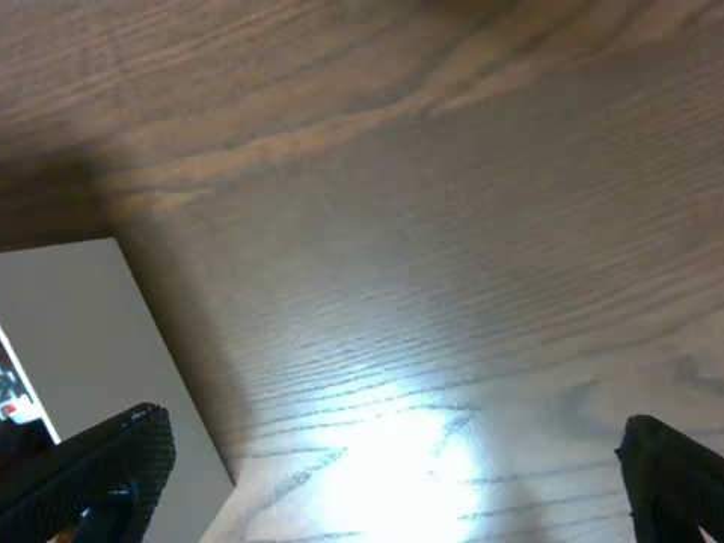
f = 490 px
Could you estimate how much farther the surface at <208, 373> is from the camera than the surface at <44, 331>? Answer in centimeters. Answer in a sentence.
The difference in camera distance, the surface at <208, 373> minus the surface at <44, 331>, is 9.9 cm.

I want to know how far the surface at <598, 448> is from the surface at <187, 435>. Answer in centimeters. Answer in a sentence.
The segment joining the surface at <598, 448> and the surface at <187, 435> has a length of 25.3 cm.

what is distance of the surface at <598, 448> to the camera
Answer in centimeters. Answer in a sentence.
The surface at <598, 448> has a depth from the camera of 29.6 cm.

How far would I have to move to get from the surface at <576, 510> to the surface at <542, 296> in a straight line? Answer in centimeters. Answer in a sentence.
A straight line from the surface at <576, 510> to the surface at <542, 296> would be 14.2 cm long.

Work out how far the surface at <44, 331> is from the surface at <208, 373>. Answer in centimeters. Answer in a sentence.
From the surface at <44, 331> to the surface at <208, 373> it is 11.5 cm.

